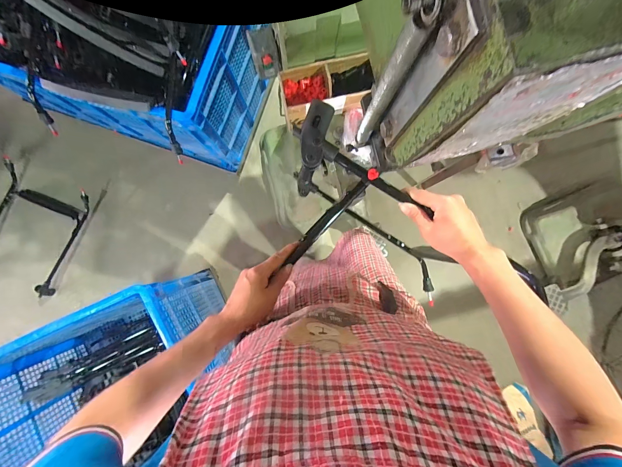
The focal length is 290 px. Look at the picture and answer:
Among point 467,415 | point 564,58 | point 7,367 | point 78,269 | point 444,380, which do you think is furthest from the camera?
point 78,269

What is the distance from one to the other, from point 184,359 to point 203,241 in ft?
3.604

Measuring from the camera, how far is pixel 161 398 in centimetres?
33.1

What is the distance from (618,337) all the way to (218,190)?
2117 millimetres

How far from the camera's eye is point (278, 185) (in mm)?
1318

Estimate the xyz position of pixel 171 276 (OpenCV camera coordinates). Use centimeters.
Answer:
(-65.2, 20.2, 134.2)

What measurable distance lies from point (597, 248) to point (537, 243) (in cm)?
20.9

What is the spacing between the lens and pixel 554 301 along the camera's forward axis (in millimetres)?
1293

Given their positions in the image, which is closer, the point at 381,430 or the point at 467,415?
the point at 381,430

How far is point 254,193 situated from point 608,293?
1773mm

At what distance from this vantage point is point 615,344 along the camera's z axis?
1.432 metres

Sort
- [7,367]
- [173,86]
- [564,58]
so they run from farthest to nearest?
[7,367] → [173,86] → [564,58]

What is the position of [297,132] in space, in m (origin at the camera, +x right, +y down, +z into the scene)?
(-0.020, -0.152, 0.431)

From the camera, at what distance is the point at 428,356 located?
248 mm

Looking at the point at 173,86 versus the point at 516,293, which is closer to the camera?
the point at 516,293

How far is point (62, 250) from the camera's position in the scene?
1338 mm

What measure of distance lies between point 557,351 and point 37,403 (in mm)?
1453

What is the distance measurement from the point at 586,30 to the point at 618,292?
1.912 metres

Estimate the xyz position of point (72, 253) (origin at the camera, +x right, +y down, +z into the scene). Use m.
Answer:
(-1.104, 0.095, 1.333)

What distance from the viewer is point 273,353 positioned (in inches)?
9.36

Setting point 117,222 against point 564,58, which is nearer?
point 564,58

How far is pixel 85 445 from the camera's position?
0.233m

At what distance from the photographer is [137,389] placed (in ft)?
1.075
